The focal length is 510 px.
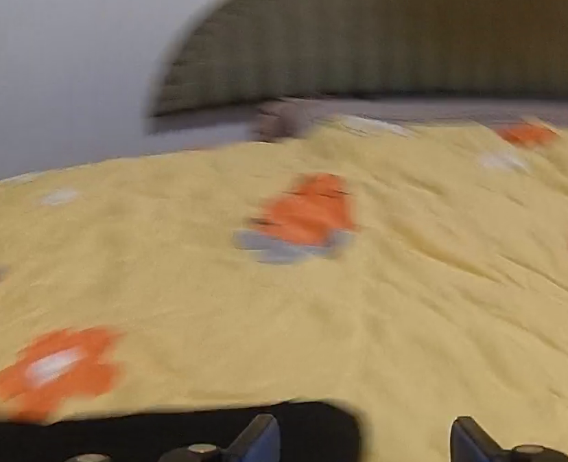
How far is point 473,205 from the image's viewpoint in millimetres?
466

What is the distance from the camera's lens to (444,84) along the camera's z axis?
4.285 feet

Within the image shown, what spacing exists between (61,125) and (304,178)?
106.3 centimetres

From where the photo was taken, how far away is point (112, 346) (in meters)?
0.318

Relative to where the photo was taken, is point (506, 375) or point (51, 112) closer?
point (506, 375)

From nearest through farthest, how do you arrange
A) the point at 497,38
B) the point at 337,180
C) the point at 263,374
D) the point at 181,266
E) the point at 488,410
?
1. the point at 488,410
2. the point at 263,374
3. the point at 181,266
4. the point at 337,180
5. the point at 497,38

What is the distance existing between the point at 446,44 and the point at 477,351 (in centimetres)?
118.5

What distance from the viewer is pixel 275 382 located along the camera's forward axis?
0.274m

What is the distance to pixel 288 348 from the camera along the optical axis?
0.300 m

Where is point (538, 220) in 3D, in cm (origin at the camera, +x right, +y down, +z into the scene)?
(22.9, -1.5, 42.6)

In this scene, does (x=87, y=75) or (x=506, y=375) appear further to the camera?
(x=87, y=75)

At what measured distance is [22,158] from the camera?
1392 mm

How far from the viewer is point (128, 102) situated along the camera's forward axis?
1349mm

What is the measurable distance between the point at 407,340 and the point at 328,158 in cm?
39.3

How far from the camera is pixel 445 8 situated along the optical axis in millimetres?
1222

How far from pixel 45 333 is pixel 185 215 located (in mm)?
206

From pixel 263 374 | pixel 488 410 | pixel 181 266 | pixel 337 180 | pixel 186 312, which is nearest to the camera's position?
pixel 488 410

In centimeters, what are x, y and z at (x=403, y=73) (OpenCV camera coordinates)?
(30.1, -42.5, 129.7)

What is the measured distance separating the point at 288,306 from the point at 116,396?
0.418 ft

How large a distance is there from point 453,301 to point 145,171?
1.593 ft

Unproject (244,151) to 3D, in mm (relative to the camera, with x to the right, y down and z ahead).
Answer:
(-58, -115, 731)

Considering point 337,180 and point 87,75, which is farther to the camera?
point 87,75

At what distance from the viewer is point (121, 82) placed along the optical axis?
1.325m
